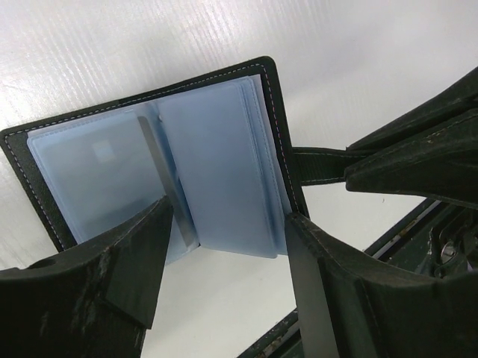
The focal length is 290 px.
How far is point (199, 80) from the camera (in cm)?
15.4
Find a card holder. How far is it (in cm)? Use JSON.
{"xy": [199, 141], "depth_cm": 15.2}
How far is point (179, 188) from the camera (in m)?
0.176
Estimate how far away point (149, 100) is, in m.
0.165
